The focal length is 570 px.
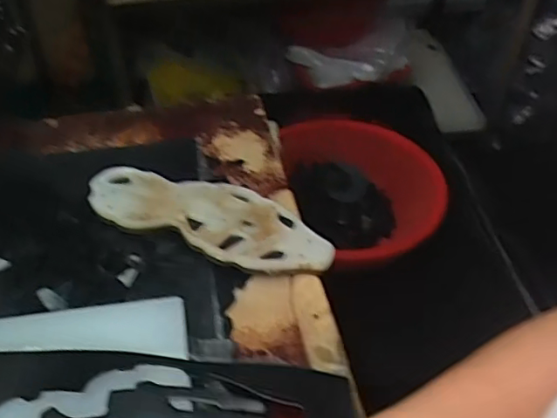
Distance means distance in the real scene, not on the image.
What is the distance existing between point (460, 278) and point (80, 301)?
2.661 feet

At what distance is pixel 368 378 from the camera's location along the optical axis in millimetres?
1202

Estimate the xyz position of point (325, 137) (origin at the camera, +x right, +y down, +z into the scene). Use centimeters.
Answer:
(9.4, -15.0, 121.9)

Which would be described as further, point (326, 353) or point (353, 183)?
point (353, 183)

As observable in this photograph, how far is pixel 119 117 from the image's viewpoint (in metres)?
0.80

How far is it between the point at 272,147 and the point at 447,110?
1.31 meters

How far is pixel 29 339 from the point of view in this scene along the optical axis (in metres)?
0.51

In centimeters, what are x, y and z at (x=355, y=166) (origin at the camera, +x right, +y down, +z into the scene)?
(15.9, -9.0, 123.3)

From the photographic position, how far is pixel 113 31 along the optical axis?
4.973 feet

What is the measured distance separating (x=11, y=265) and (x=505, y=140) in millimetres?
1546

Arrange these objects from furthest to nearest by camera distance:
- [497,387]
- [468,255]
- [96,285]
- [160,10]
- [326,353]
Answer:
[160,10] → [468,255] → [96,285] → [326,353] → [497,387]

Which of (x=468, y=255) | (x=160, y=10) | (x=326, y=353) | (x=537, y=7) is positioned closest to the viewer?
(x=326, y=353)

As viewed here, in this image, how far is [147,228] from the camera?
61.2 cm

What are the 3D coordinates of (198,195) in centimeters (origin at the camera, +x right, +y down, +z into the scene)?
(-9.2, -1.5, 64.3)

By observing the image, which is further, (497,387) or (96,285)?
(96,285)

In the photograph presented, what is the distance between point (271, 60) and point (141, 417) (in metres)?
1.53

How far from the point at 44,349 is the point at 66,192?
23.2cm

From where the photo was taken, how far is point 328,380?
1.632ft

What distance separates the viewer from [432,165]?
1.17m

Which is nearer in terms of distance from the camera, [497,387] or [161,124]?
[497,387]

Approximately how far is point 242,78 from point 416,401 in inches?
64.96

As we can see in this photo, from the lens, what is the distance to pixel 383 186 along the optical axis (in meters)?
1.23

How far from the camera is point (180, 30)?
161.7cm
